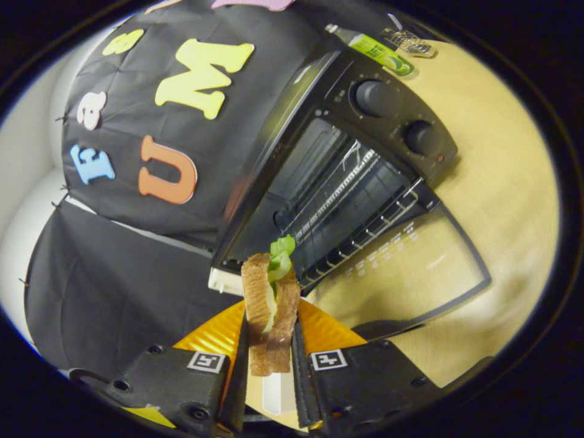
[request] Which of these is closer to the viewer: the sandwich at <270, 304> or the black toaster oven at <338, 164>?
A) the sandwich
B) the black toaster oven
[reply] A
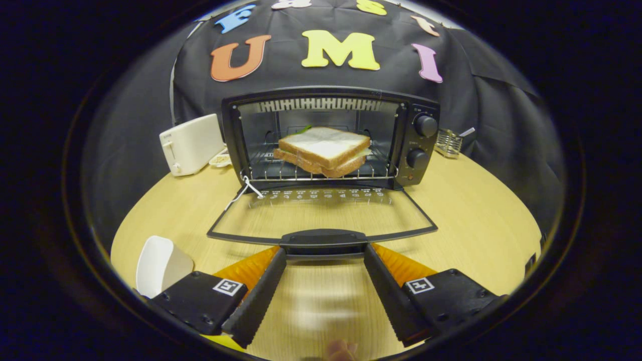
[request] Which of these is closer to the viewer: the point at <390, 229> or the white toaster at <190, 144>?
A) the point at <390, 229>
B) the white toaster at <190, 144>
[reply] A
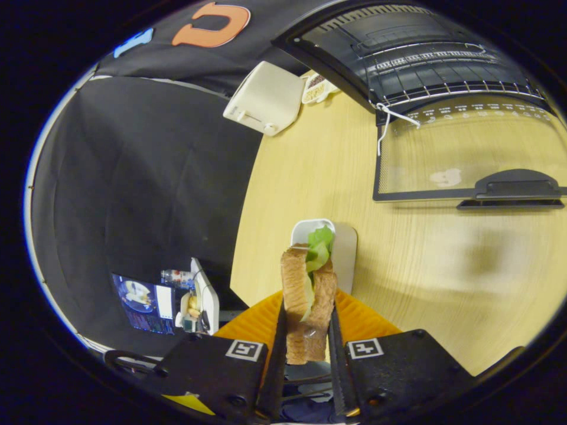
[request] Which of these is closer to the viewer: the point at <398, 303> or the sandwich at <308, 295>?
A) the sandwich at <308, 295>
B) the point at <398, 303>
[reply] A
